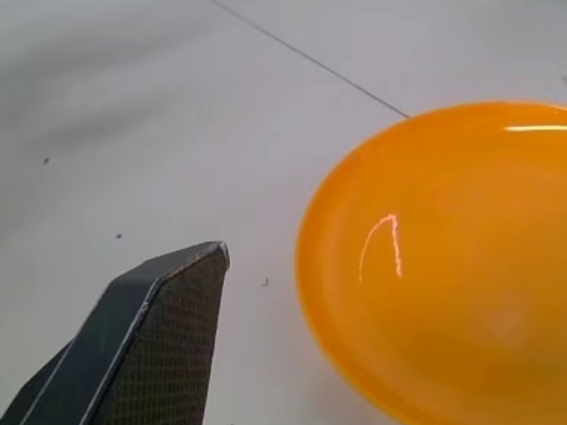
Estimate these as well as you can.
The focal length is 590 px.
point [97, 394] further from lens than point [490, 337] no
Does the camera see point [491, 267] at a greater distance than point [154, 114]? no
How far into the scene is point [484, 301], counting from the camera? 25.1 centimeters
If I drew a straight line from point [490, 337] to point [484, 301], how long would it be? 1.8 centimeters
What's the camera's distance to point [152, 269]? 8.4 centimeters
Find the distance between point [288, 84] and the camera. 40.9 centimeters
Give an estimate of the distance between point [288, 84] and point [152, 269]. 33.9 centimeters
